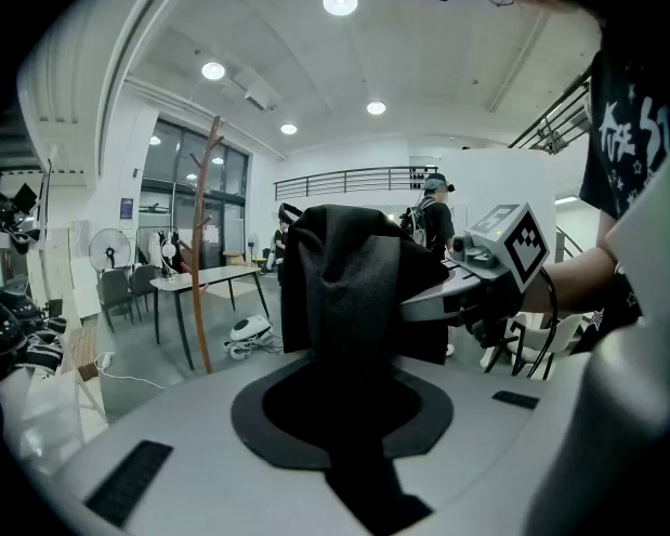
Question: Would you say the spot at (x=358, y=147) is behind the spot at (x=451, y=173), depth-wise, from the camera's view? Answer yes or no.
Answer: yes

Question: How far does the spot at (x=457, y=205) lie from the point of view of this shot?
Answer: 273 cm

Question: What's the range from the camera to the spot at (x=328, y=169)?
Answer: 538 cm

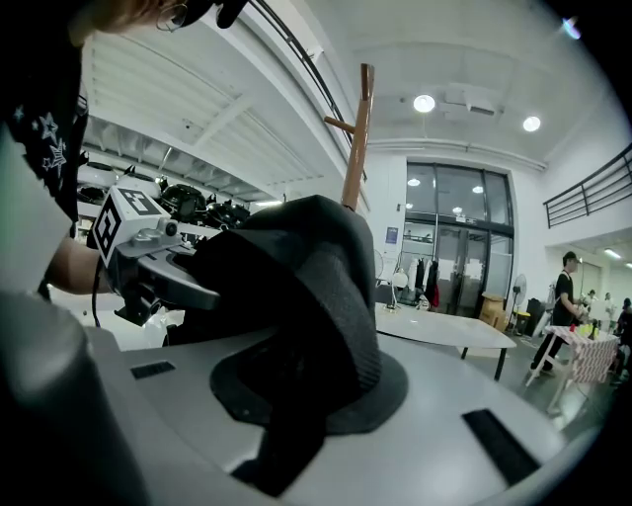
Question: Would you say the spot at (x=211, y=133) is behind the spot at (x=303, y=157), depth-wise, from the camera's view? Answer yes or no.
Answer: no

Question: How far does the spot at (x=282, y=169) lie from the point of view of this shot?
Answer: 271 cm

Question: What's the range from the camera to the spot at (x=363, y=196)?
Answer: 342 cm

